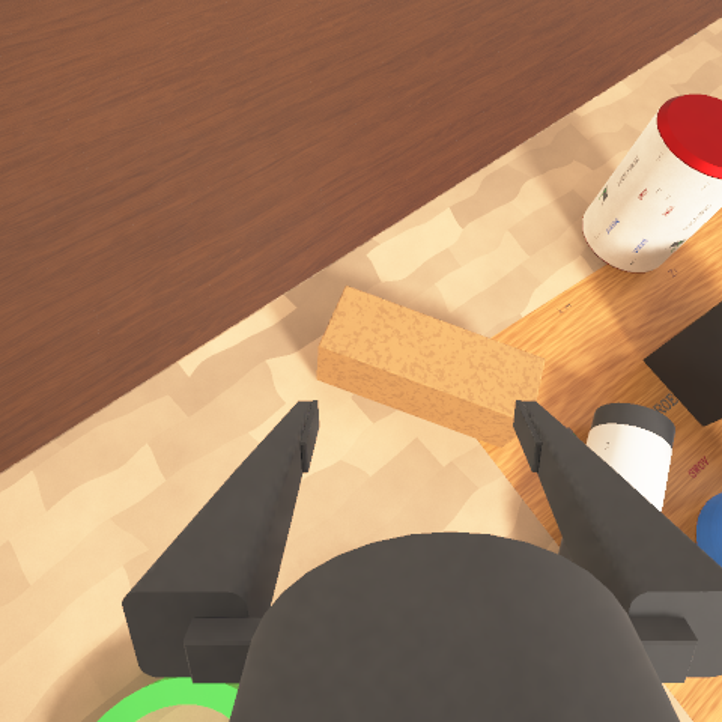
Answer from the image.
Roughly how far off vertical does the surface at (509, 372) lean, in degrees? 90 degrees.
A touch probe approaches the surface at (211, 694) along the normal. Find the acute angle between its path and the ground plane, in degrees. 90 degrees.
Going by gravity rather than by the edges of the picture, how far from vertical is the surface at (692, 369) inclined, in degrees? 0 degrees.
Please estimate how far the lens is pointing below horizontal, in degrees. 65 degrees.
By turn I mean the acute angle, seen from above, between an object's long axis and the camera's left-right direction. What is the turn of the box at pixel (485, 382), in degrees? 20 degrees.
